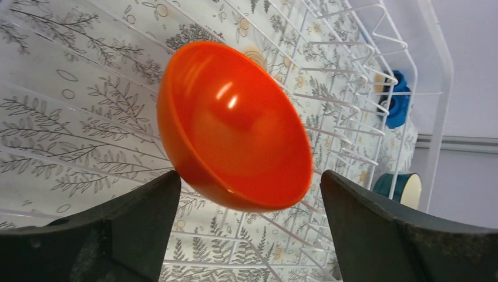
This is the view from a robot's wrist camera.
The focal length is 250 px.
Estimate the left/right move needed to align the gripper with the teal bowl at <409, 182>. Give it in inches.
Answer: right by 10.3 inches
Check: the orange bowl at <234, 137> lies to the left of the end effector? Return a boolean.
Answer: true
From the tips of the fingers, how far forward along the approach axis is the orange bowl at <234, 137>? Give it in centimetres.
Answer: 2.8 centimetres
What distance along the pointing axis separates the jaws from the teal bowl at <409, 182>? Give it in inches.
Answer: 5.4 inches
